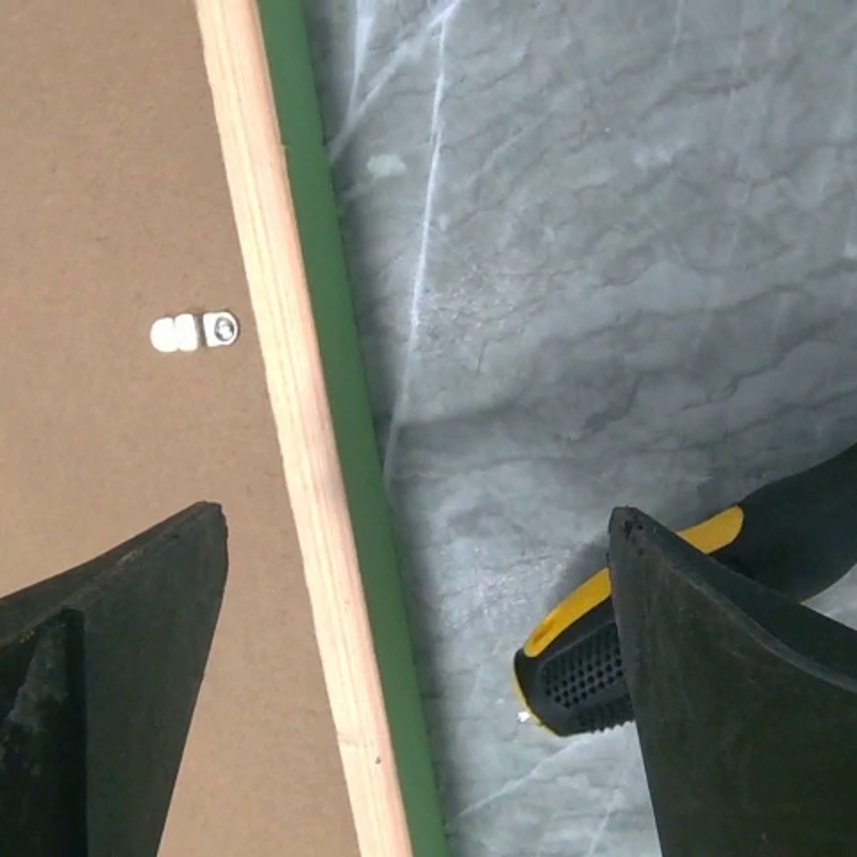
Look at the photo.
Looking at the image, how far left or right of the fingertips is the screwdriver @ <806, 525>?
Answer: 7.3 cm to the right.
